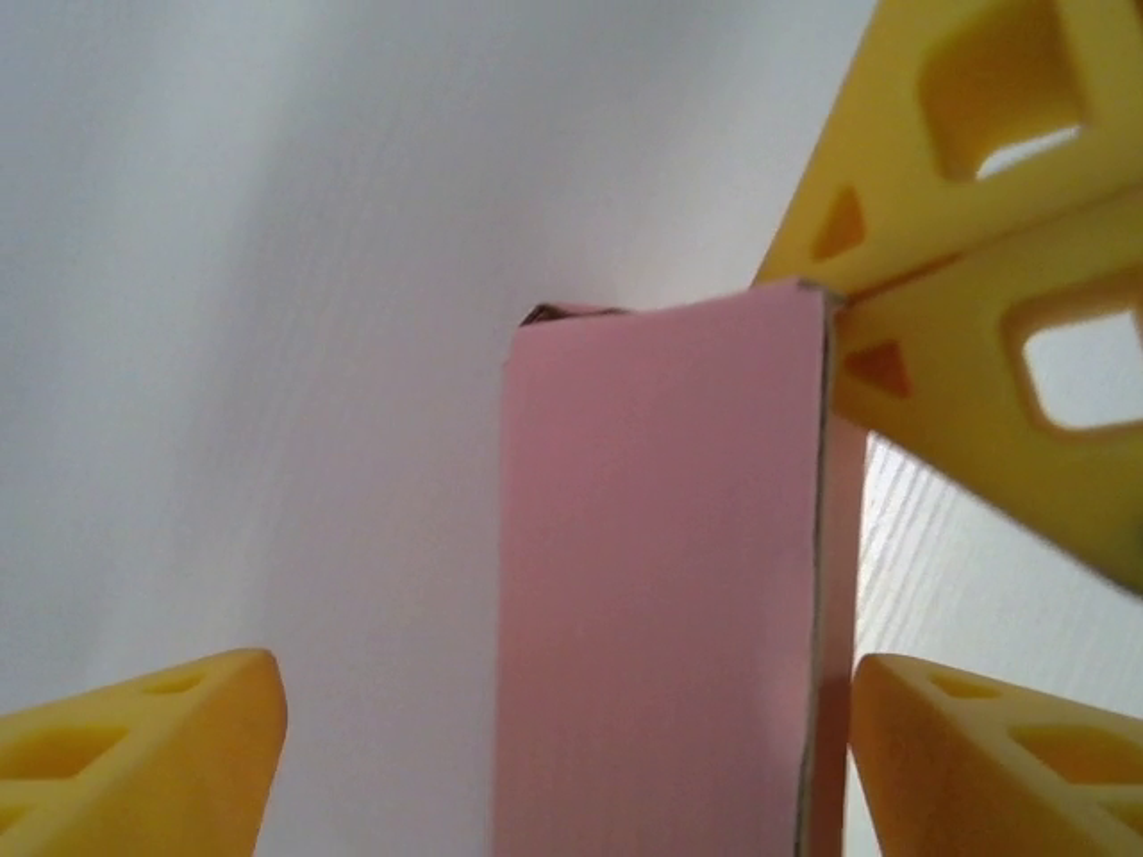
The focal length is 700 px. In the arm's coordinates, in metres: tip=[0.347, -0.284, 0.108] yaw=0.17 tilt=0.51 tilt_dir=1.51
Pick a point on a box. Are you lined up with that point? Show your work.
Box: at (661, 572)
Spot straight below the gripper: (535, 573)
Error right in the image ≈ 0.006 m
Error up in the image ≈ 0.019 m
Image right, in the arm's axes = (cos(yaw), sin(yaw)) = (cos(0.17), sin(0.17)) = (0.986, 0.169)
Image up, in the arm's axes = (-sin(yaw), cos(yaw)) = (-0.169, 0.986)
Move = error right * image right + error up * image up = 0.006 * (0.986, 0.169) + 0.019 * (-0.169, 0.986) = (0.003, 0.020) m
Target = tip + move = (0.347, -0.284) + (0.003, 0.020) = (0.350, -0.264) m
Length of the move = sqrt(0.003^2 + 0.020^2) = 0.02022 m
Lined up (within 0.02 m)? 0.02022 >= 0.02, so no
